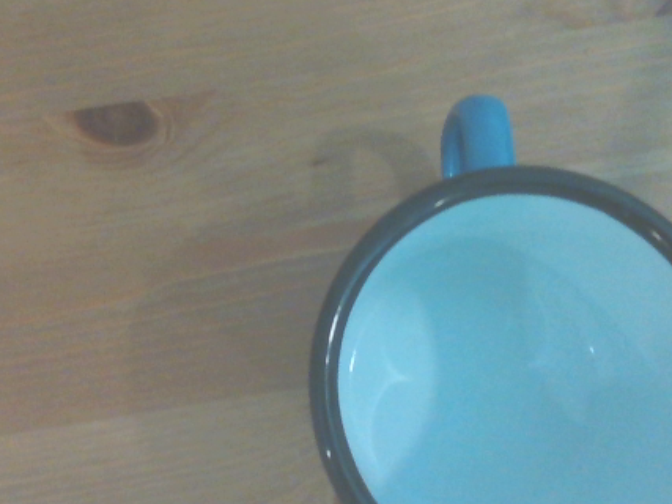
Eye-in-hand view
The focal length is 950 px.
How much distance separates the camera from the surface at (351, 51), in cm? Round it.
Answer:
Around 29 centimetres.
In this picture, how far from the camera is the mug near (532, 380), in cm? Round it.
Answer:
I'd say 28 centimetres.
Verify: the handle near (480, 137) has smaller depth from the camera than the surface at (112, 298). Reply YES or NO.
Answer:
YES
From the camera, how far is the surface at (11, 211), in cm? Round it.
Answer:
That's 28 centimetres.
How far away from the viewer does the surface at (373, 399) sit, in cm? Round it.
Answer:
The surface at (373, 399) sits about 28 centimetres away.
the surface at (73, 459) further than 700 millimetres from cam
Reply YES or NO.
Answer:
NO
